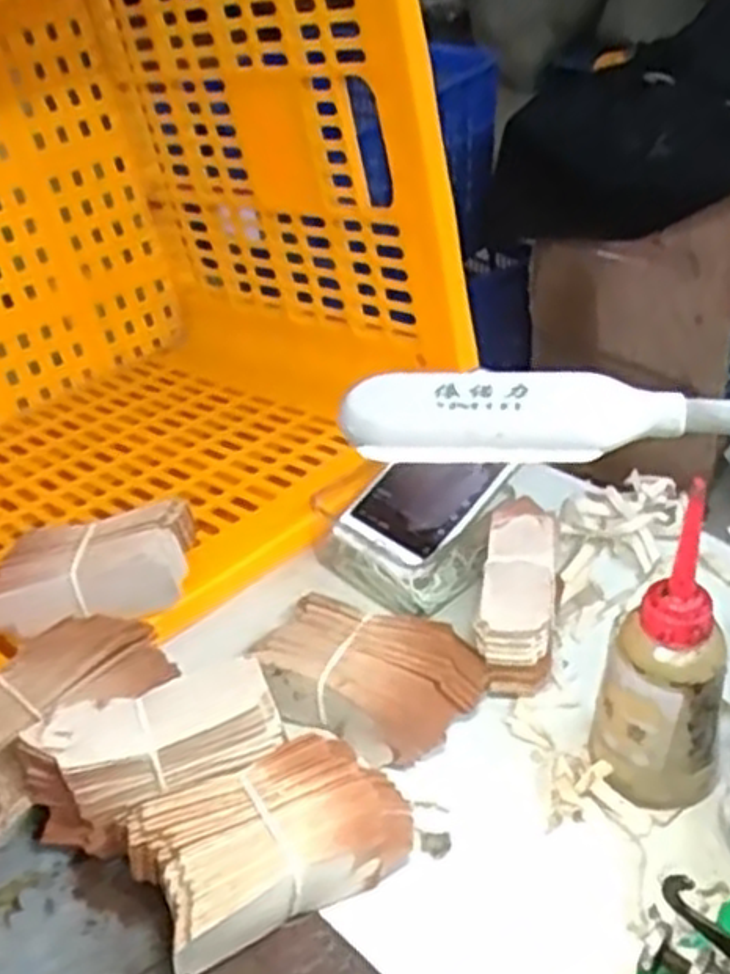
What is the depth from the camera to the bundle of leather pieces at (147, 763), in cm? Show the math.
Opposite edges: (31, 795), (283, 723)
Physical size across the view ≈ 12.6 cm
Apparent size = sqrt((283 - 31)^2 + (795 - 723)^2) = 262 px
Focal length ≈ 1010 px
Depth = focal length * physical size / apparent size = 1010 * 12.6 / 262 = 48.6 cm
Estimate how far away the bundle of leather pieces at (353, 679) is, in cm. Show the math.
Opposite edges: (283, 617), (468, 714)
Physical size across the view ≈ 11.5 cm
Apparent size = sqrt((468 - 283)^2 + (714 - 617)^2) = 209 px
Depth = focal length * physical size / apparent size = 1010 * 11.5 / 209 = 55.6 cm
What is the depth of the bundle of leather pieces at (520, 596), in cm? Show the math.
Opposite edges: (525, 497), (508, 694)
Physical size across the view ≈ 11.6 cm
Apparent size = sqrt((525 - 508)^2 + (694 - 497)^2) = 198 px
Depth = focal length * physical size / apparent size = 1010 * 11.6 / 198 = 59.2 cm
